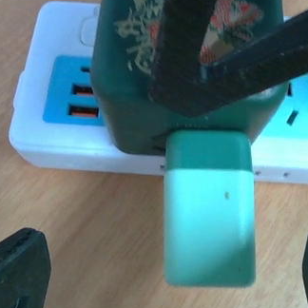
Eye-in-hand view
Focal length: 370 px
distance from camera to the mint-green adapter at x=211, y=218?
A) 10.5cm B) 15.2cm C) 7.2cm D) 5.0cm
A
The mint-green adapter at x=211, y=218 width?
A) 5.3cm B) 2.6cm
B
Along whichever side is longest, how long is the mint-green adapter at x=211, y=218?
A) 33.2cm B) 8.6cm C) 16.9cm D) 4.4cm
D
